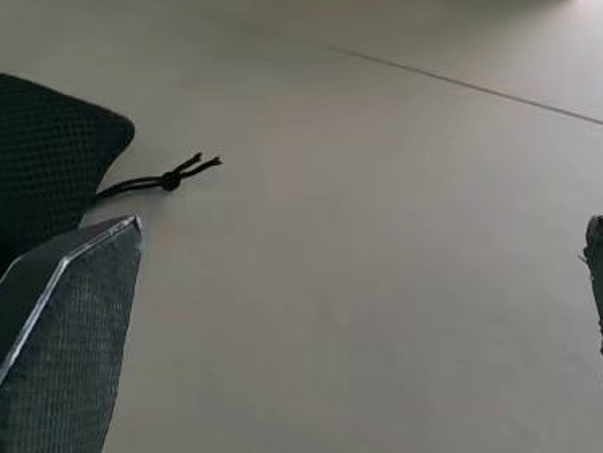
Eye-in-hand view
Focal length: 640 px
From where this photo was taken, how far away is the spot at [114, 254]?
Approx. 0.091 metres.
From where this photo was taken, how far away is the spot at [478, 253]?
Approx. 0.220 metres.
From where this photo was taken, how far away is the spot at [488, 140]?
Approx. 0.263 metres.
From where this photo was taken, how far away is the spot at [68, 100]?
Approx. 0.239 metres.
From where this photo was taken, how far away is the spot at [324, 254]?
Approx. 0.224 metres.
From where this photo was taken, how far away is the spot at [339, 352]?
Approx. 0.197 metres.
